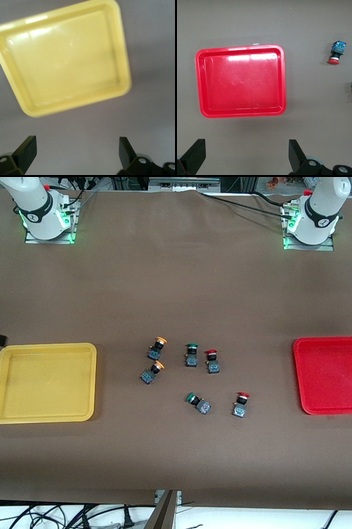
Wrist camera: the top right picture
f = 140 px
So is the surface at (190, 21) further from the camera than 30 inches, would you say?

no

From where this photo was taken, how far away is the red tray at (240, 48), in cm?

52.7

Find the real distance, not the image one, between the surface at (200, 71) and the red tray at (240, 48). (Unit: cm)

18.3

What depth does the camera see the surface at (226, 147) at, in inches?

23.6

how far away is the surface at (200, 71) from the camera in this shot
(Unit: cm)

53.5

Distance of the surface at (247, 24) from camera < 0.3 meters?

no

